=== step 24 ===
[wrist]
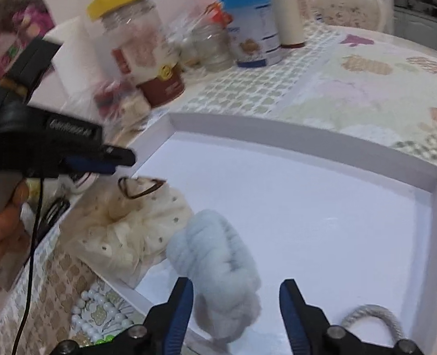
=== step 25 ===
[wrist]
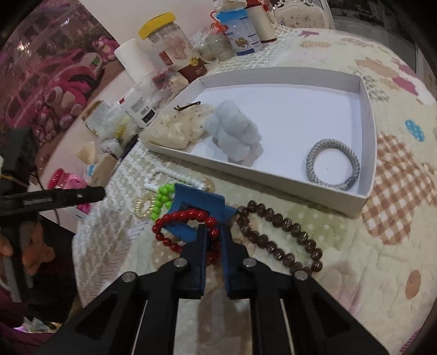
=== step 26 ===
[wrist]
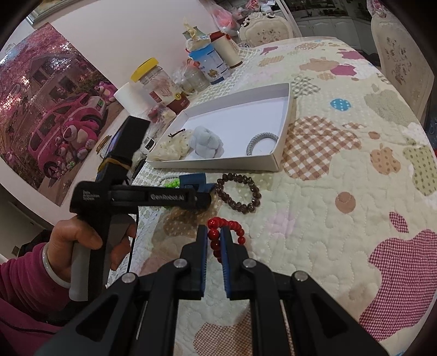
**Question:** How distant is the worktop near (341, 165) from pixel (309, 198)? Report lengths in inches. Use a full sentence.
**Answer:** The distance from pixel (309, 198) to the worktop near (341, 165) is 2.6 inches.

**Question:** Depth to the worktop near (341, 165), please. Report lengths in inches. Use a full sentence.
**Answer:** The worktop near (341, 165) lies at roughly 6.4 inches from the camera.

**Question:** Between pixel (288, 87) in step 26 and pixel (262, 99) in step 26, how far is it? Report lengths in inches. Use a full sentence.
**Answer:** distance from pixel (262, 99) in step 26 to pixel (288, 87) in step 26 is roughly 2.8 inches

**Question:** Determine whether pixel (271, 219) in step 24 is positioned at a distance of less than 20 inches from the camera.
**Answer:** Yes.

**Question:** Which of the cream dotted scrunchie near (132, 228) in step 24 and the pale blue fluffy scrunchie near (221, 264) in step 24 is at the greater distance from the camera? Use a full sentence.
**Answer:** Of the cream dotted scrunchie near (132, 228) in step 24 and the pale blue fluffy scrunchie near (221, 264) in step 24, the one with the larger depth is the cream dotted scrunchie.

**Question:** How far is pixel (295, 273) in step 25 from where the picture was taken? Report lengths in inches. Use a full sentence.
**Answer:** The estimated depth of pixel (295, 273) in step 25 from the camera is 2.6 inches.

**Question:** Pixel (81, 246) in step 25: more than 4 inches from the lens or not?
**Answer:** Yes.

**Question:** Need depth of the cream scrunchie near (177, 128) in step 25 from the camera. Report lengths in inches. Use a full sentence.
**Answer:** The cream scrunchie near (177, 128) in step 25 is at a depth of 8.9 inches.

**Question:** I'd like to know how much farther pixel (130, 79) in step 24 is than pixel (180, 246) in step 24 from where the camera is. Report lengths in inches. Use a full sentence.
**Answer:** Taking pixel (180, 246) in step 24 as the reference, pixel (130, 79) in step 24 is farther away by 9.4 inches.

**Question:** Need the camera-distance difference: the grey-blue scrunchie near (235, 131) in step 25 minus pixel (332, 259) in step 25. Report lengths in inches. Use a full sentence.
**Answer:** The depth of the grey-blue scrunchie near (235, 131) in step 25 minus the depth of pixel (332, 259) in step 25 comes out to 2.3 inches.

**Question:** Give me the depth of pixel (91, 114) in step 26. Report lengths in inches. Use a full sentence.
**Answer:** The distance between the lens and pixel (91, 114) in step 26 is 18.0 inches.

